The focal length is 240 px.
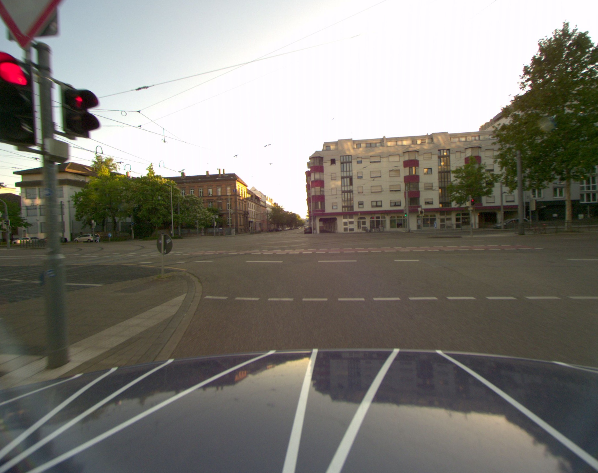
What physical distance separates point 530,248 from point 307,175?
41083 millimetres

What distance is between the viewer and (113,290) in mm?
6712

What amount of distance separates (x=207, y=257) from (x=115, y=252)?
1047 centimetres

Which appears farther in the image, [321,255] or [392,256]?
[321,255]

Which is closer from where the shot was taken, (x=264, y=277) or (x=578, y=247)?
(x=264, y=277)

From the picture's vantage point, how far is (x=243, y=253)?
49.1ft

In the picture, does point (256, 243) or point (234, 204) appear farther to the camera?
point (234, 204)

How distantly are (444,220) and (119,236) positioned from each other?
6126cm

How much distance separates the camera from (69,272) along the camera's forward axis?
34.4 ft

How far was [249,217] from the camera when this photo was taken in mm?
79704

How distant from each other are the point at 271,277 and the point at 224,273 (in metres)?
1.78

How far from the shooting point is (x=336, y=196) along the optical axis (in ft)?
147

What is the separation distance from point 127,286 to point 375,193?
138 feet

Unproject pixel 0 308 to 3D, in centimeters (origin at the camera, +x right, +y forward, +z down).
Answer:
(-626, 560, 150)

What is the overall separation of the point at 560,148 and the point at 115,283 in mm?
28043

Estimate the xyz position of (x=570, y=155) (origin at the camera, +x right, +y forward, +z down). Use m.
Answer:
(18.91, 15.20, -5.59)

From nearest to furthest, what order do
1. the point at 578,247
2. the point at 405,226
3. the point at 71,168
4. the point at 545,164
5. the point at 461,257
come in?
the point at 461,257, the point at 578,247, the point at 545,164, the point at 405,226, the point at 71,168

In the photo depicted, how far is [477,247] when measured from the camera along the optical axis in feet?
40.9

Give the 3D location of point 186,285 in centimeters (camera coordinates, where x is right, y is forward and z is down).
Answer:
(-306, 689, 134)

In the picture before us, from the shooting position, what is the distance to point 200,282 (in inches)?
285

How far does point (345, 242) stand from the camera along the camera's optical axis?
19673 millimetres

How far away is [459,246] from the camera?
13440 millimetres

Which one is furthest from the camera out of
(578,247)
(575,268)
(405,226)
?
(405,226)
